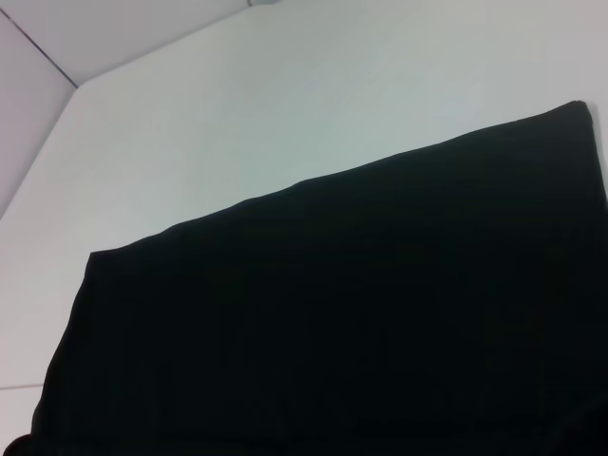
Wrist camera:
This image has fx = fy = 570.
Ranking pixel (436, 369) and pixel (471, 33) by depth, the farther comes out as pixel (471, 33).
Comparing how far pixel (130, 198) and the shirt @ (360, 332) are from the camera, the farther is pixel (130, 198).
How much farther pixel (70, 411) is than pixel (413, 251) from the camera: 9 centimeters.
